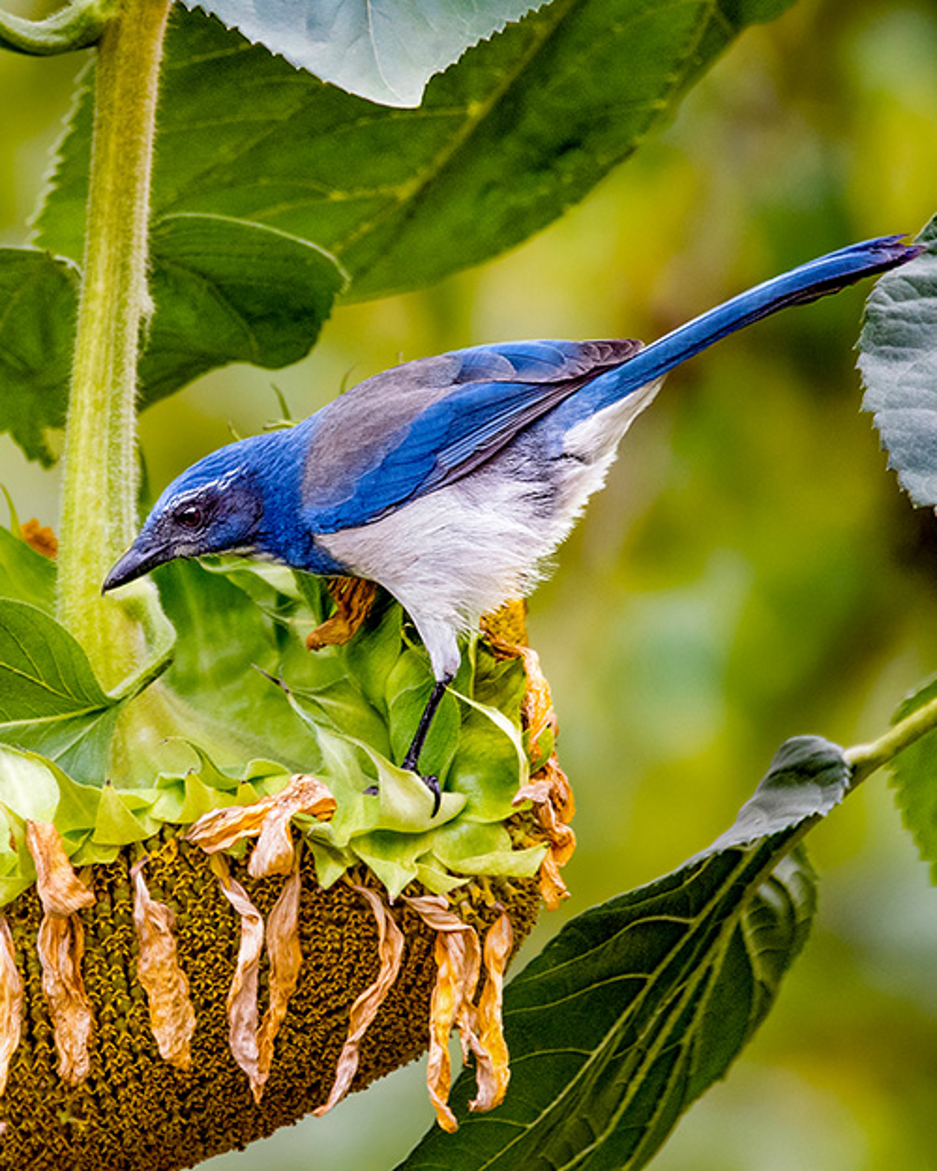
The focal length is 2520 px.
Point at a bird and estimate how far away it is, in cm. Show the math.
Location: (452, 467)
Edge pixels: (104, 585), (919, 248)
Size in pixels = √((919 - 104)² + (585 - 248)²) = 882 px
Real size ≈ 28.4 cm
Depth = focal length · real size / size in pixels = 2520 · 28.4 / 882 = 81.1 cm
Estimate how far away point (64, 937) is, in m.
0.650
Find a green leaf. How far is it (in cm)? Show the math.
Location: (653, 992)
Edge pixels: (495, 1168), (847, 767)
Size in pixels = √((847 - 495)² + (1168 - 767)²) = 534 px
Real size ≈ 16.5 cm
Depth = focal length · real size / size in pixels = 2520 · 16.5 / 534 = 77.9 cm
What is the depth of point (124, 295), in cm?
73.4
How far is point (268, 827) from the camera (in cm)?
65.3
